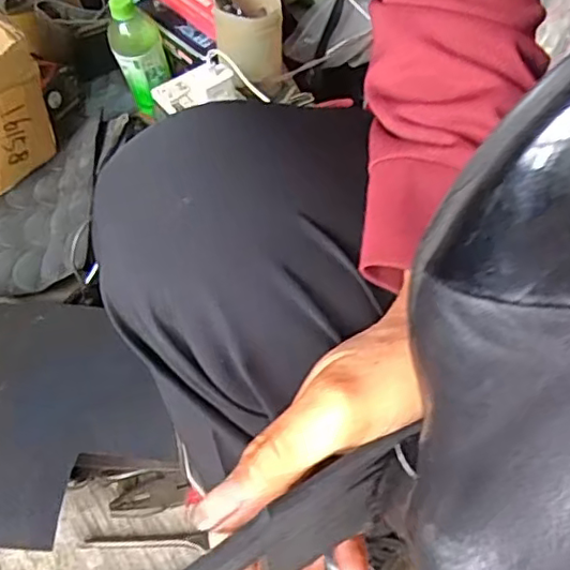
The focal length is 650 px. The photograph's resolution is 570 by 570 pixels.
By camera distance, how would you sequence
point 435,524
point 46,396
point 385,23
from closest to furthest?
point 435,524 → point 385,23 → point 46,396

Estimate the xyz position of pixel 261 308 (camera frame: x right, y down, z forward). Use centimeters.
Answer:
(-0.9, 0.8, 26.7)

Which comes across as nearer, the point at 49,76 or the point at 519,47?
the point at 519,47

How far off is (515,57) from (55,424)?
50.7 cm

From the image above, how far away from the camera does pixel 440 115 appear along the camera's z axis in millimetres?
277

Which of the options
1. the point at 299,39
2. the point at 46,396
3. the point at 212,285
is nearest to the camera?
the point at 212,285

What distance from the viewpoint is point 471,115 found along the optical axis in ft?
0.892

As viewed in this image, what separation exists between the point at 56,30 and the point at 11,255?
32.4 centimetres

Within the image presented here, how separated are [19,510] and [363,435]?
1.460 ft

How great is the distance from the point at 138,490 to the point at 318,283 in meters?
0.445

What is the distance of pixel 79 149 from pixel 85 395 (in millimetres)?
329

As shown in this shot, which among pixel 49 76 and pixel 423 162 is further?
pixel 49 76

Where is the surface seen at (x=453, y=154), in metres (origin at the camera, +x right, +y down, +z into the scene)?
(0.070, -0.054, 0.261)

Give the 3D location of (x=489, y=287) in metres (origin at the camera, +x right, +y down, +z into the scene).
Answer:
(0.046, 0.000, 0.146)

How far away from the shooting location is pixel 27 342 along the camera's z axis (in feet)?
2.063

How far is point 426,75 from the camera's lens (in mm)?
285

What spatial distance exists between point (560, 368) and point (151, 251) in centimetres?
16.1

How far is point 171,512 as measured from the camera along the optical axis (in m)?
0.641

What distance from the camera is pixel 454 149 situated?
262mm

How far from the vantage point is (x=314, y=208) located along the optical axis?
26.8 cm

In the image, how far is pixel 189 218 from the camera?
0.257 metres

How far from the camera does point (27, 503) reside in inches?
22.91

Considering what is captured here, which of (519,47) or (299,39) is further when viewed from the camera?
(299,39)
